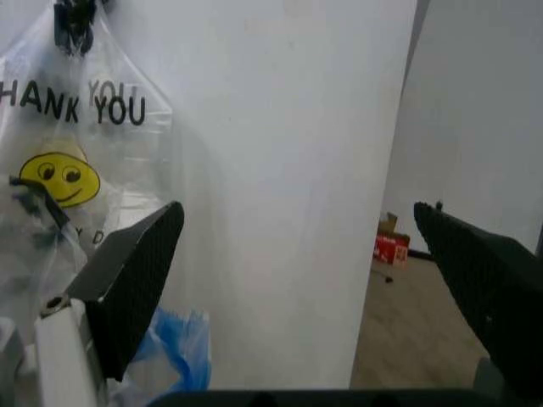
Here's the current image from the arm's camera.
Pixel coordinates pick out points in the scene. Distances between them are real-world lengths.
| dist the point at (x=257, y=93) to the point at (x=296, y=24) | 0.100 m. |
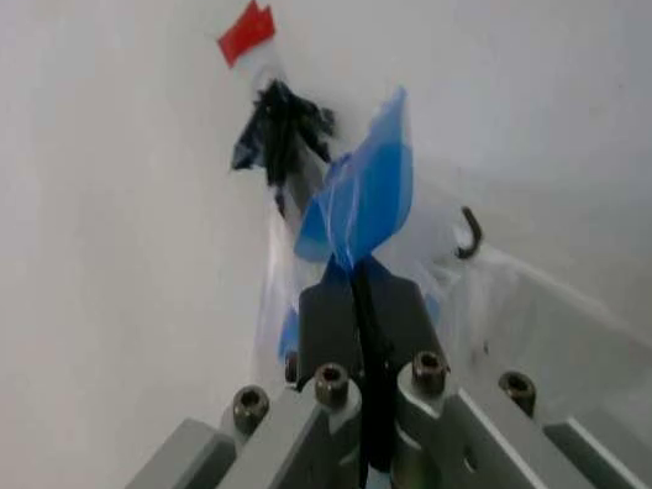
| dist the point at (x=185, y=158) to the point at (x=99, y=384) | 0.272 m. |
